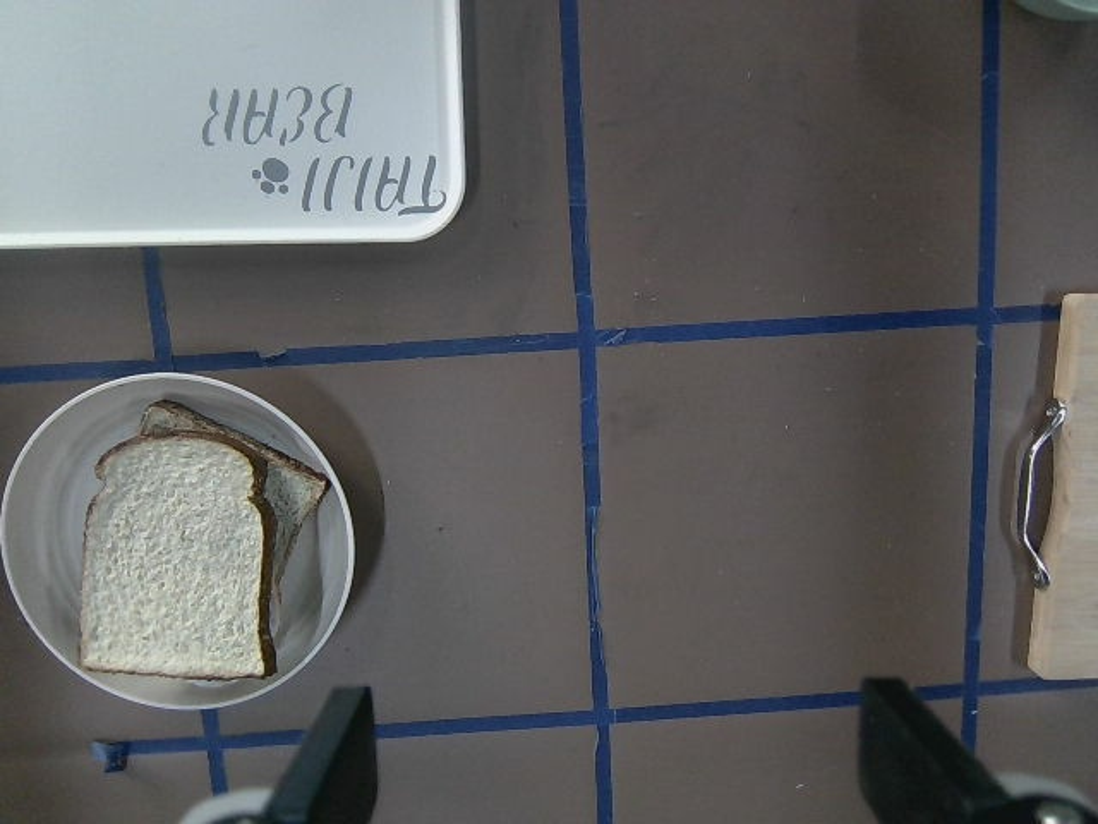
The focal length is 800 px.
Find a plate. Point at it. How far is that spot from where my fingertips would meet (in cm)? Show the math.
Where the fingertips would meet: at (611, 699), depth ≈ 16.0 cm
Plate: at (52, 488), depth ≈ 45.9 cm
Ahead = object depth - fingertip depth = 45.9 - 16.0 = 29.9 cm
Right of the fingertips ≈ -30.0 cm
Down from the fingertips ≈ -1.4 cm
Distance = √(ahead² + right² + down²) = √(29.9² + (-30.0)² + (-1.4)²) = 42.4 cm
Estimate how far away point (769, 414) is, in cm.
47.5
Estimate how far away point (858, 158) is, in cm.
45.2
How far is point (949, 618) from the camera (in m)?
0.50
